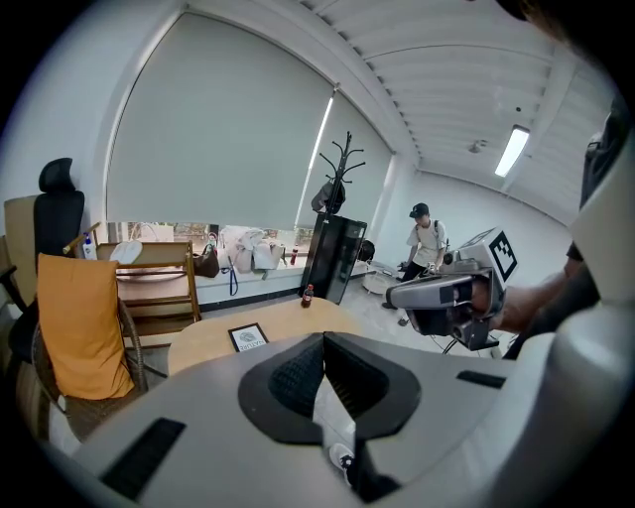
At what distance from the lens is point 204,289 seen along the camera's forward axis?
41.26 inches

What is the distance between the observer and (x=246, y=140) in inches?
39.38

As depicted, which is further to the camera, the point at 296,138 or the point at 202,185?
the point at 296,138

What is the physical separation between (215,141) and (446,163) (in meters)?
3.954

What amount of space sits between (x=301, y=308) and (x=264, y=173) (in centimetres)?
120.4

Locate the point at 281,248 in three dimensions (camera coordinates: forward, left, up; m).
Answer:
(1.457, 0.392, 0.069)

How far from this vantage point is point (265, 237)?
1.539 metres

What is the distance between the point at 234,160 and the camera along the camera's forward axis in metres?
1.018

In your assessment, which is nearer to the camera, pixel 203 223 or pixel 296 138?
pixel 203 223

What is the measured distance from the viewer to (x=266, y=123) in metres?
1.025

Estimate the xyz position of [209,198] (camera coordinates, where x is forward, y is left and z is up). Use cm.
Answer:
(102.0, 90.7, 46.4)

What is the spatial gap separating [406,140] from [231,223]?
2999 mm

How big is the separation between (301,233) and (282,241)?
28.3 cm

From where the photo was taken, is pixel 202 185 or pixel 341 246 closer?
pixel 202 185

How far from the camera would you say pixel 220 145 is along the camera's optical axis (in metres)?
0.893

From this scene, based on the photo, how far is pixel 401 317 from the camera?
76.77 inches

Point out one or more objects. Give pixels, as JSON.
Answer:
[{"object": "person", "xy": [426, 244]}]

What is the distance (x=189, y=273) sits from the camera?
667 mm
